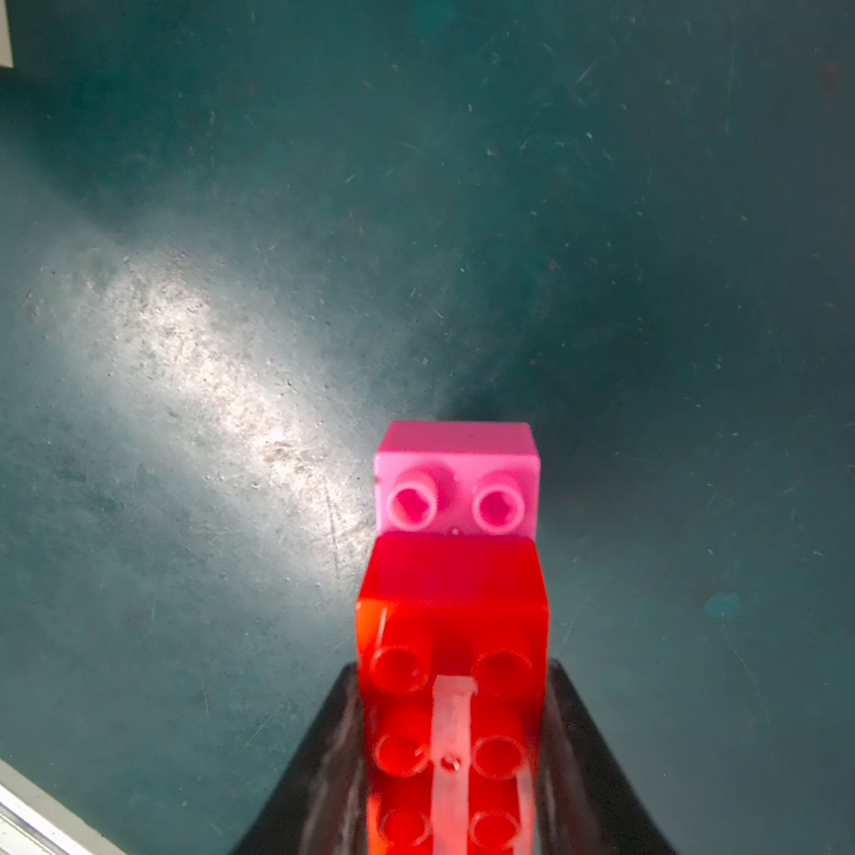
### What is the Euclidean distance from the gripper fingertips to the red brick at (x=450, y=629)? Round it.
My estimate: 3 centimetres.

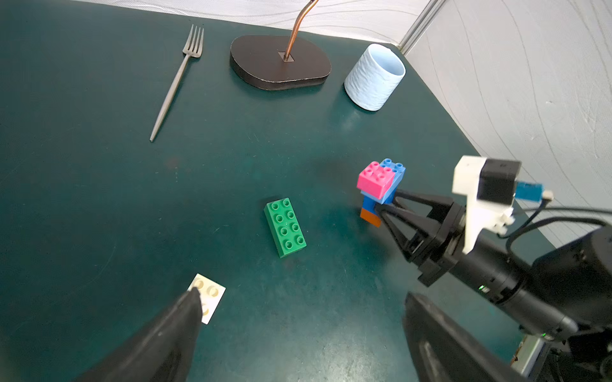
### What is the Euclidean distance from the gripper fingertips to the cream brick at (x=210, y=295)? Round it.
My estimate: 15 centimetres.

